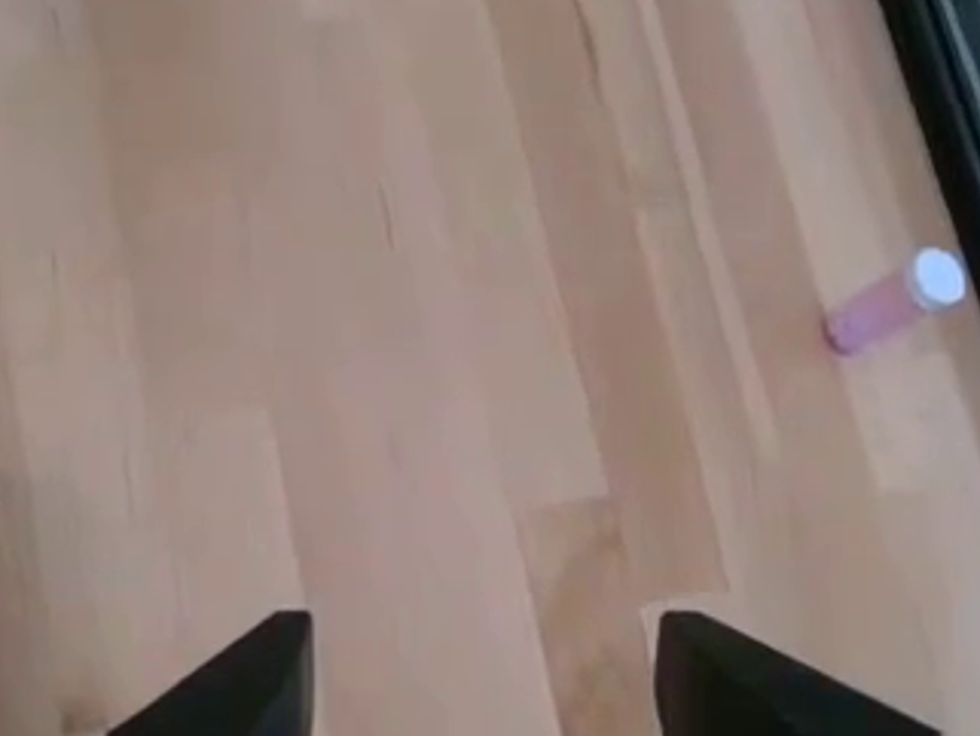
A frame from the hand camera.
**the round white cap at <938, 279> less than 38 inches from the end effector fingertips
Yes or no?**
Yes

